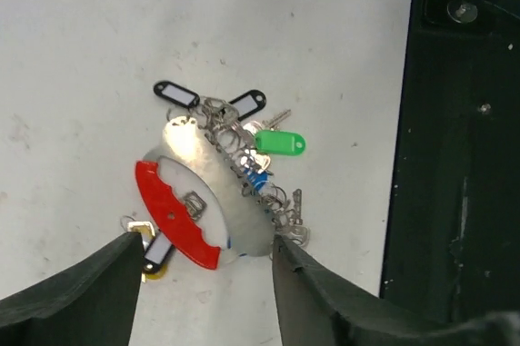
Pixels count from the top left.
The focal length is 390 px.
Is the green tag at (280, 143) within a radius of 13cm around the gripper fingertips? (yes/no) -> no
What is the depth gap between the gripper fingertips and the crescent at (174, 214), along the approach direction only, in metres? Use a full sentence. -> Projected onto the approach axis, the distance from the fingertips to the crescent at (174, 214) comes to 0.121m.
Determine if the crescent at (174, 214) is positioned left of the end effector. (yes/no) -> yes
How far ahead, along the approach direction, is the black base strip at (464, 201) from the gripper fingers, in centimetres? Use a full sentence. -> The approach depth from the fingertips to the black base strip at (464, 201) is about 14.0cm.
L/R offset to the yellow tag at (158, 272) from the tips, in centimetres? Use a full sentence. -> The left/right displacement of the yellow tag at (158, 272) relative to the tool tip is 4.8cm to the left.
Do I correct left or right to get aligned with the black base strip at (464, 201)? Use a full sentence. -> Compared with the jaws, the black base strip at (464, 201) is off to the right.
